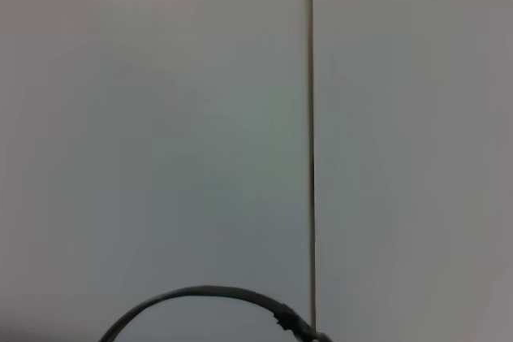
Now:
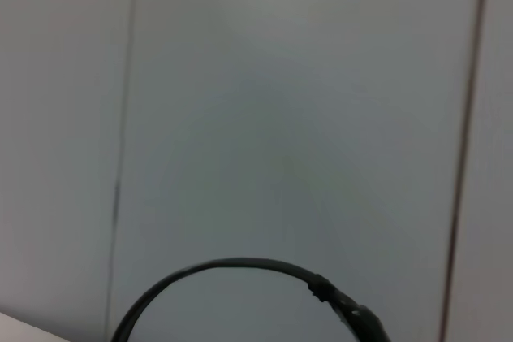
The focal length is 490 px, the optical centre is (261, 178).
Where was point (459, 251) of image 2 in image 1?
[320, 186]
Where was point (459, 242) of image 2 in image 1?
[320, 178]
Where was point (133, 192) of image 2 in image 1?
[2, 174]
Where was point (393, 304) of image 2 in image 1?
[270, 242]
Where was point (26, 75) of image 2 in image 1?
out of view
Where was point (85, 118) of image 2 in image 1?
out of view
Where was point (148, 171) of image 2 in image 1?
[16, 150]
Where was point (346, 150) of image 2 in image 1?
[216, 107]
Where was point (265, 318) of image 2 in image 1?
[155, 278]
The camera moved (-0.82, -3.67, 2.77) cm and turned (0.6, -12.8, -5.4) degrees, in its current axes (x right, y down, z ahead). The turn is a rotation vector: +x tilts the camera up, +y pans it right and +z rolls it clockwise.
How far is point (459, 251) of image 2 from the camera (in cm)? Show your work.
In image 1: (320, 186)
Lens distortion: small
With the camera's turn undone = (320, 186) rotated by (-0.6, 12.8, 5.4) degrees = (435, 203)
Parallax in y = 203 - 251 = -48 px
Pixels from centre = 203 - 178 = 25 px
Depth = (focal length × move down - pixels from centre × move ahead) / parallax = (490 × (-3.67) - 25 × 2.77) / (-48) = (-1798.3 - 69.25) / (-48) = -1867.55 / (-48) = 38.9 cm
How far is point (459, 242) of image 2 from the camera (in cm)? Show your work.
In image 1: (320, 178)
Lens distortion: small
With the camera's turn undone = (320, 178) rotated by (-0.6, 12.8, 5.4) degrees = (435, 195)
Parallax in y = 195 - 242 = -47 px
Pixels from centre = 195 - 178 = 17 px
Depth = (focal length × move down - pixels from centre × move ahead) / parallax = (490 × (-3.67) - 17 × 2.77) / (-47) = (-1798.3 - 47.09) / (-47) = -1845.39 / (-47) = 39.3 cm
